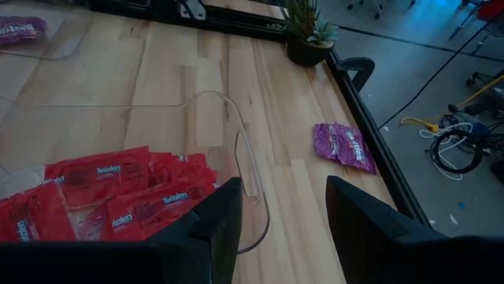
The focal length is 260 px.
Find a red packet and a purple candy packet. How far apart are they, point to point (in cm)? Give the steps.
Red packet: at (95, 177), depth ≈ 27.5 cm
Purple candy packet: at (340, 145), depth ≈ 41.5 cm
Difference across the image ≈ 31.2 cm
Depth difference = 41.5 - 27.5 = 14.0 cm
Total distance = √(difference across the image² + depth difference²) = √(31.2² + 14.0²) = 34.2 cm
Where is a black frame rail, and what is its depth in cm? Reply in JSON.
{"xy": [226, 20], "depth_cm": 56.1}
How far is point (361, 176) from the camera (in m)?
0.40
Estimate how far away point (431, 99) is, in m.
2.48
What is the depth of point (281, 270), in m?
0.28
